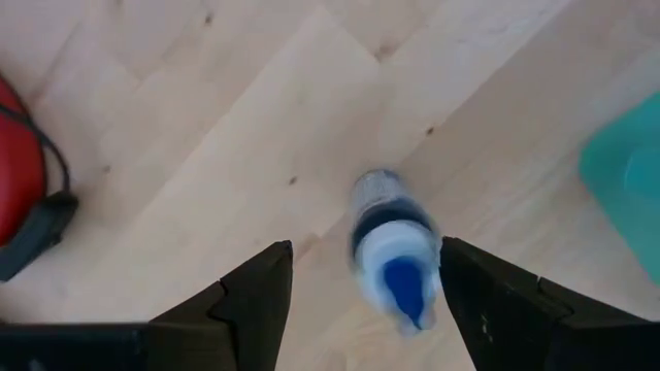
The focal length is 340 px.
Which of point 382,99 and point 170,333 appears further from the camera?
point 382,99

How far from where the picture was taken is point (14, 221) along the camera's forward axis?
0.650ft

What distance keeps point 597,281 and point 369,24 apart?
209 millimetres

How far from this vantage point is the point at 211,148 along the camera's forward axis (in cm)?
20.3

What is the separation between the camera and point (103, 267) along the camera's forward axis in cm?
23.2

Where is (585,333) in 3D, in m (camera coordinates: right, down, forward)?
(0.040, 0.023, 0.052)

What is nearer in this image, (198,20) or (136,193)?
(198,20)

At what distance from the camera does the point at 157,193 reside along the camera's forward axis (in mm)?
213

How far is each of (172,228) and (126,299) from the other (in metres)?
0.07

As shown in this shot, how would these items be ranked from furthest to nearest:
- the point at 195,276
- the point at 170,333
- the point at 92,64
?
the point at 195,276
the point at 92,64
the point at 170,333

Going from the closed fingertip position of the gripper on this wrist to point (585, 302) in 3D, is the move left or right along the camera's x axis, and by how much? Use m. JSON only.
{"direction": "right", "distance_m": 0.038}

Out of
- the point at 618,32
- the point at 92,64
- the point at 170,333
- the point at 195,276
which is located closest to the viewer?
the point at 170,333

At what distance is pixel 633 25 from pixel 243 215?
23.7 centimetres

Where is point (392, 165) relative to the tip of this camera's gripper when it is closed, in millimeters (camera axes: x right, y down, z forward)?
(25, -33, 88)

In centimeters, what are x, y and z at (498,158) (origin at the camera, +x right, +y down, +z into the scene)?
(9.6, -1.8, 19.2)

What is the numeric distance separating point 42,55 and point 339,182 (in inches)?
7.48

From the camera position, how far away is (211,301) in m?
0.07

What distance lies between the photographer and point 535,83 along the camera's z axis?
18.0 centimetres

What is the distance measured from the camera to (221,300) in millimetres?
65

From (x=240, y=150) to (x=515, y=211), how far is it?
0.555 feet

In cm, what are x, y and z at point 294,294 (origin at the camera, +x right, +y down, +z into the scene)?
(-2.6, 7.1, 22.7)

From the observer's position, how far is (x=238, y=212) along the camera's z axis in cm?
21.3

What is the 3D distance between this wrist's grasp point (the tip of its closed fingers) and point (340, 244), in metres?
0.11

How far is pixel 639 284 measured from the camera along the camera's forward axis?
206 mm

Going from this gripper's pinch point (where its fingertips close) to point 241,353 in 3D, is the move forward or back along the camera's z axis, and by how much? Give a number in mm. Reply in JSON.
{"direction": "back", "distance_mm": 47}

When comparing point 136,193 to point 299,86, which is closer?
point 299,86

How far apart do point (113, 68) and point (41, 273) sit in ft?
0.52
